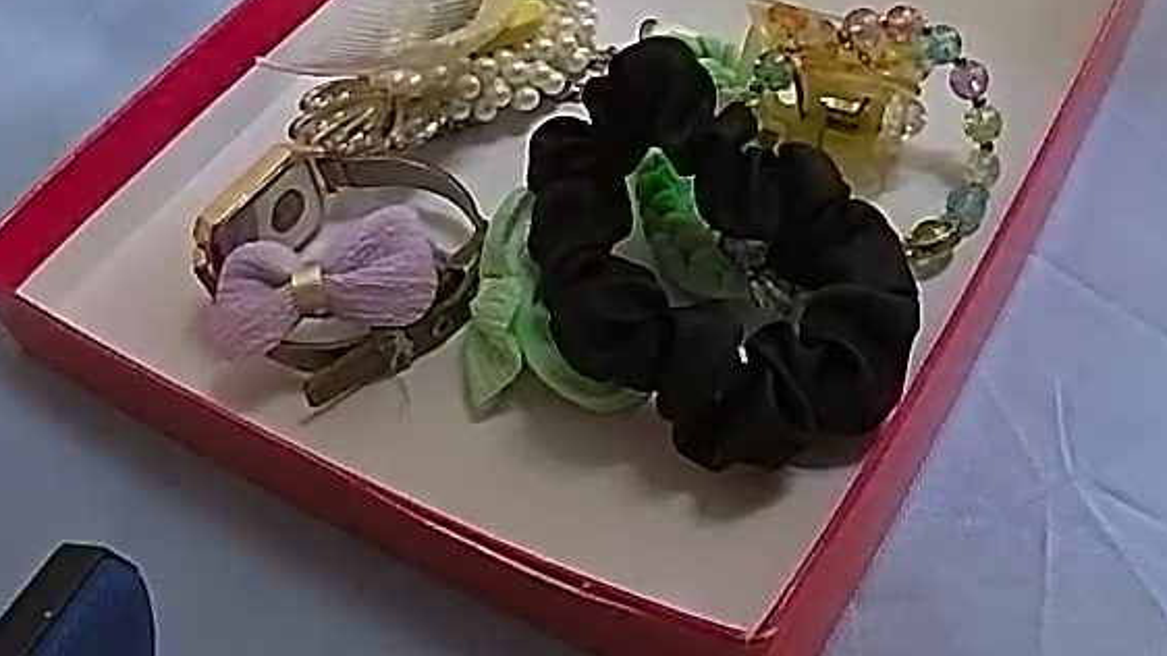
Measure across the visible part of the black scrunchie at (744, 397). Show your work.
True span ≈ 5.3 cm
Opposite edges: (621, 384), (811, 145)
Span in the image = √((811 − 621)² + (384 − 145)²) = 305 px
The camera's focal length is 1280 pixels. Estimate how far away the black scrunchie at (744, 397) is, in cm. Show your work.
Distance from the camera = focal length × true span ÷ span in the image = 1280 × 5.3 ÷ 305 = 22.2 cm
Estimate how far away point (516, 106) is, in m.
0.301
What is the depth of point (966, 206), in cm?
24.7
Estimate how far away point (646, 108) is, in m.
0.232
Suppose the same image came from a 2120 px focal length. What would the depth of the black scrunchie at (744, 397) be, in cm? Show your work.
Distance from the camera = focal length × true span ÷ span in the image = 2120 × 5.3 ÷ 305 = 36.8 cm
